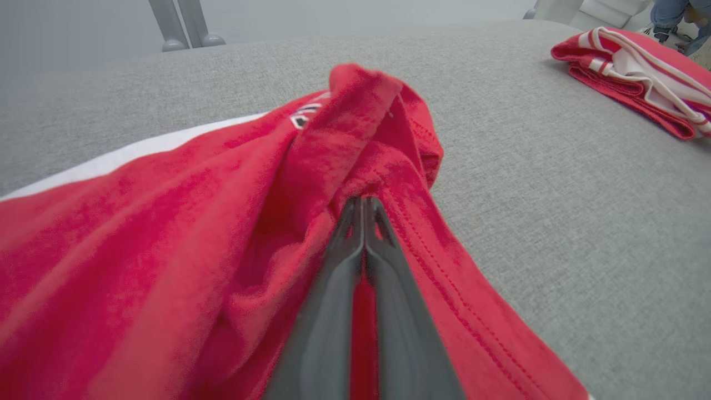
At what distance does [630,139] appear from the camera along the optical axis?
0.688 ft

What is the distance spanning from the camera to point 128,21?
0.426 meters

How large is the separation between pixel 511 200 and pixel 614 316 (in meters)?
0.072

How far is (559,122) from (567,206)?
0.294 ft

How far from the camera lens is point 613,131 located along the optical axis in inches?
8.37

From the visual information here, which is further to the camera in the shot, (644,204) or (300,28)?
(300,28)

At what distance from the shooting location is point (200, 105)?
174mm

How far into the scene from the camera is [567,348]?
110 mm

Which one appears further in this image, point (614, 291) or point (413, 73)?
point (413, 73)

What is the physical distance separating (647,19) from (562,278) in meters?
2.420

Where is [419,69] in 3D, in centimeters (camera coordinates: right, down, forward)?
(5.5, -10.3, 23.3)

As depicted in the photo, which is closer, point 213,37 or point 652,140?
point 652,140

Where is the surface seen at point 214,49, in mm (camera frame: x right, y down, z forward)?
(-126, -124, 236)

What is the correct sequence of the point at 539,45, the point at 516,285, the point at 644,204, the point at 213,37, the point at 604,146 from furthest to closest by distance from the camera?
the point at 213,37 > the point at 539,45 > the point at 604,146 > the point at 644,204 > the point at 516,285

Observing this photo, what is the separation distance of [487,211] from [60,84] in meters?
0.303

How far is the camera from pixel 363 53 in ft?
0.808

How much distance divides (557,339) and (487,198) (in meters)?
0.073

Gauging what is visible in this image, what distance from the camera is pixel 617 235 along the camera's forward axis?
0.149 m

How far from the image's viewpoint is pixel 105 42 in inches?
16.83

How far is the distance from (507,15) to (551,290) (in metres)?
0.983

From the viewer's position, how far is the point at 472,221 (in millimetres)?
141

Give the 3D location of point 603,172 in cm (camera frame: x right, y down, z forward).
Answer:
(17.0, -1.1, 17.9)

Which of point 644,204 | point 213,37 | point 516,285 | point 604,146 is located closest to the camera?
point 516,285
